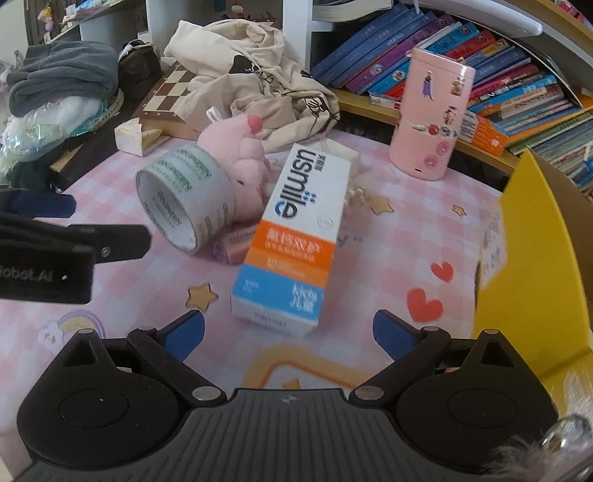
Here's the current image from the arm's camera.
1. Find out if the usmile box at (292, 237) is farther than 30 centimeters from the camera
no
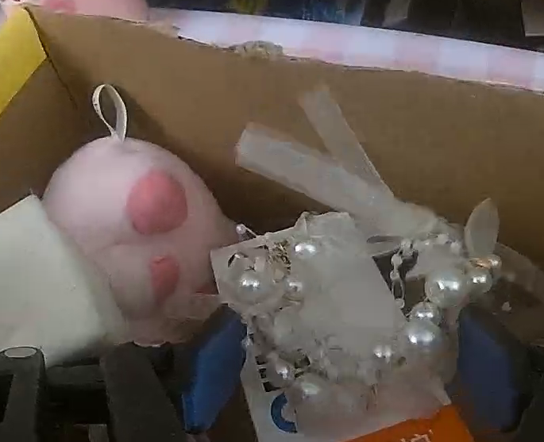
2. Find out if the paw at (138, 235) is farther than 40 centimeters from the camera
no
